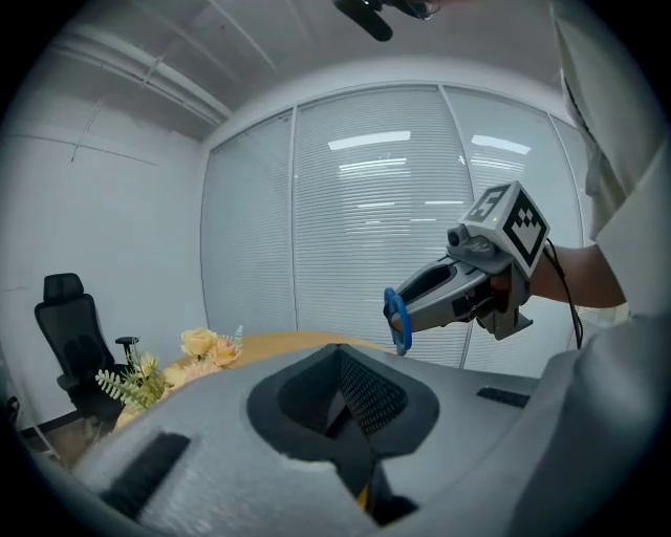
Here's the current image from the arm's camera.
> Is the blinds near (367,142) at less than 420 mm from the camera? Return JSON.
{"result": false}
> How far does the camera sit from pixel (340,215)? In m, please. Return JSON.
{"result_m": 0.913}
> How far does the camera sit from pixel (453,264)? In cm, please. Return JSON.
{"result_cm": 15.7}
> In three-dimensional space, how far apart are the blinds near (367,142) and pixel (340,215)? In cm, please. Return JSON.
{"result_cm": 51.7}
